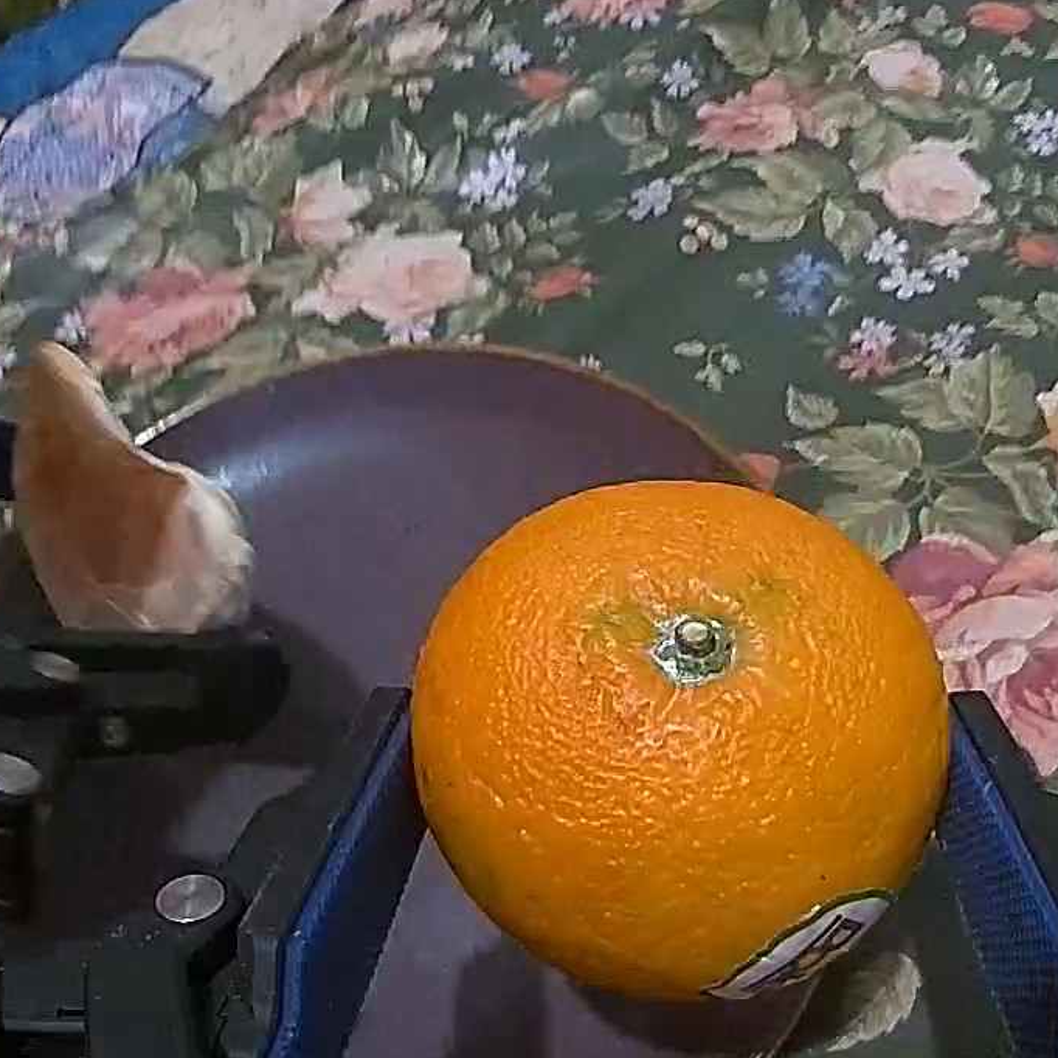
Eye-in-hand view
The physical width of the orange comes out to 6 cm.
The distance from the orange seen at x=678, y=697 to the peeled pomelo segment seen at x=135, y=543 is 10 cm.
When the peeled pomelo segment and the orange are compared by camera distance, the farther is the peeled pomelo segment.
